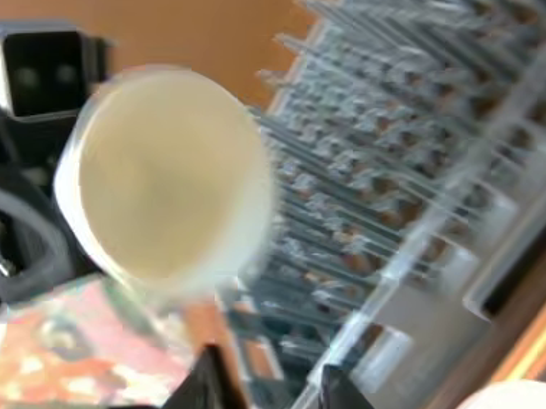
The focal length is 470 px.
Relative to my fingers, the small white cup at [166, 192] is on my left.
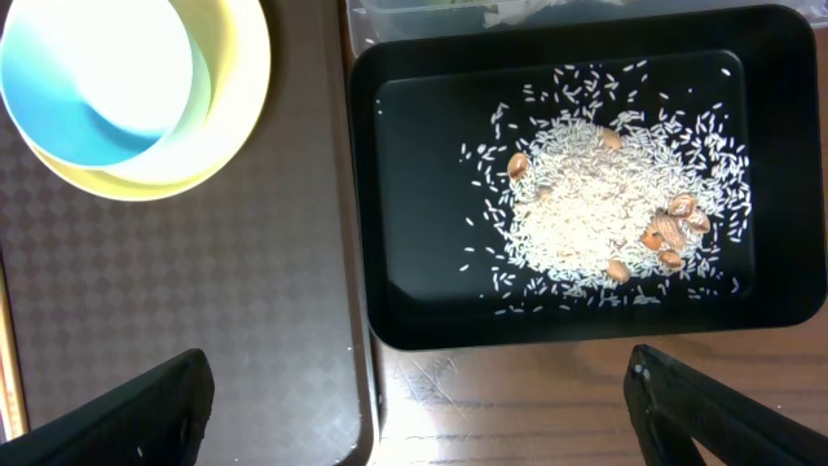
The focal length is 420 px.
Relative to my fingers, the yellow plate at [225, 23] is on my left.
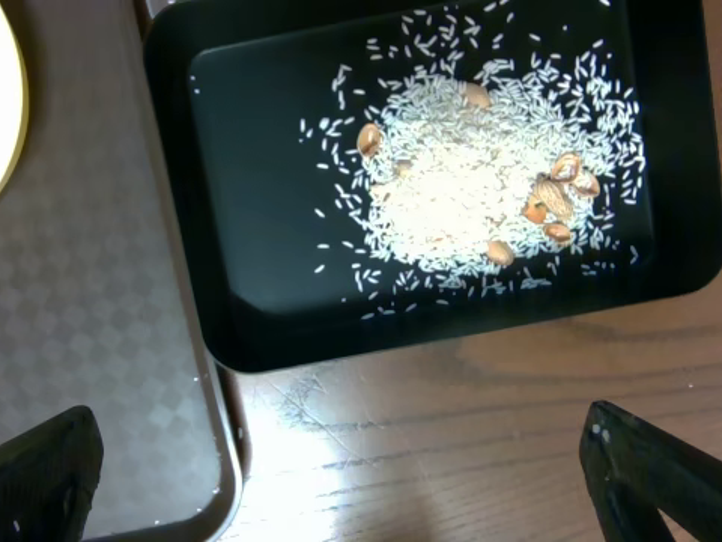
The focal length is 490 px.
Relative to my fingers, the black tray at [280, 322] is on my left.
